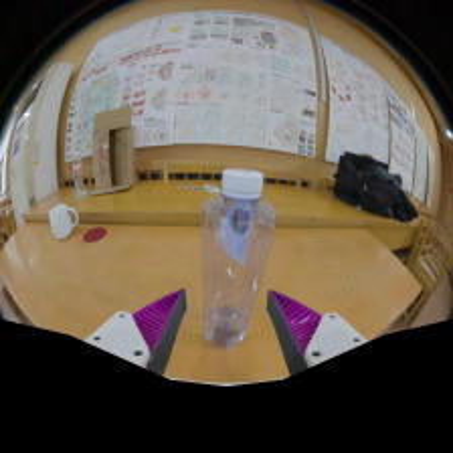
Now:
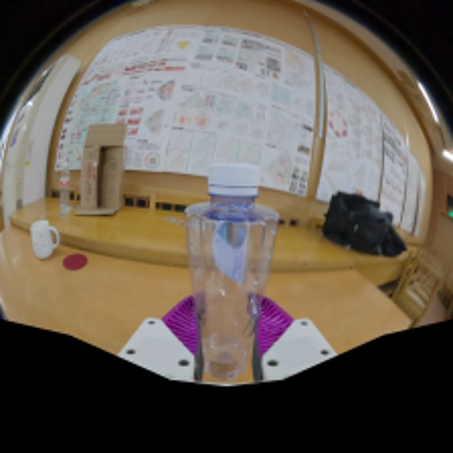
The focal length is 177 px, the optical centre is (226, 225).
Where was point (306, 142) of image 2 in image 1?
[310, 106]
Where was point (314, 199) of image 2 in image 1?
[324, 160]
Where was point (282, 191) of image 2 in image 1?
[290, 152]
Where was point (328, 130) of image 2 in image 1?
[331, 94]
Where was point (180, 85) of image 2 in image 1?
[179, 65]
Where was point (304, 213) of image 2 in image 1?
[314, 174]
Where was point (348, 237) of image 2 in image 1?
[359, 198]
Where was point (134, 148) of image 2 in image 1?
[142, 127]
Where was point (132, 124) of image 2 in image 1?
[137, 105]
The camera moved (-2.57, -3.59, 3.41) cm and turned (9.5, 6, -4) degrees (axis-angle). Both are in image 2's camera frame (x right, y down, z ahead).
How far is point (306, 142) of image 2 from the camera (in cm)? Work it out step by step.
In image 1: (310, 106)
Lens distortion: too large to triangulate
Depth by eye ≈ 91.5 cm
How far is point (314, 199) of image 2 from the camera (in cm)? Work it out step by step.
In image 1: (324, 160)
Lens distortion: too large to triangulate
Depth by eye ≈ 103.3 cm
